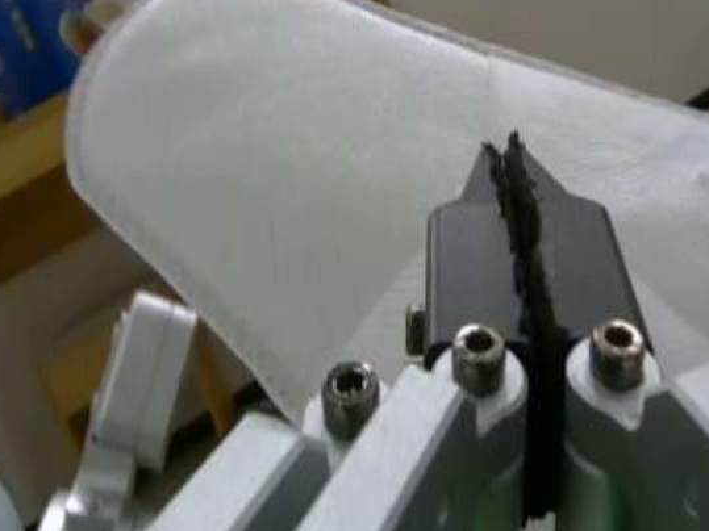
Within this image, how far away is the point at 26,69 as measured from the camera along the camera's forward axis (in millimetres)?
1509

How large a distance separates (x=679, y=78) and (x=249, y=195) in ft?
6.834

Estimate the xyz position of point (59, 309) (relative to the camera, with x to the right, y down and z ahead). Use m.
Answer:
(-0.809, 0.084, 1.936)

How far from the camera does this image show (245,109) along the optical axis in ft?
0.655

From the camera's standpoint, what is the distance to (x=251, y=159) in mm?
193

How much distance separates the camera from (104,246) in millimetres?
1891

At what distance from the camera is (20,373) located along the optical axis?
1.965m

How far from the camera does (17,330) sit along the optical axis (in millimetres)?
1942

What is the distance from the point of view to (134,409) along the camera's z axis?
0.803 feet

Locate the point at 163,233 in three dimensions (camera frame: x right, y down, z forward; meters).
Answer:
(-0.054, -0.008, 0.196)

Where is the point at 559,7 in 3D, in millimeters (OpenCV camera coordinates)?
(637, -605, 1891)

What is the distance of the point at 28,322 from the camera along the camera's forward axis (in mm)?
1938

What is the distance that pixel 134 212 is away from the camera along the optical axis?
0.661 feet
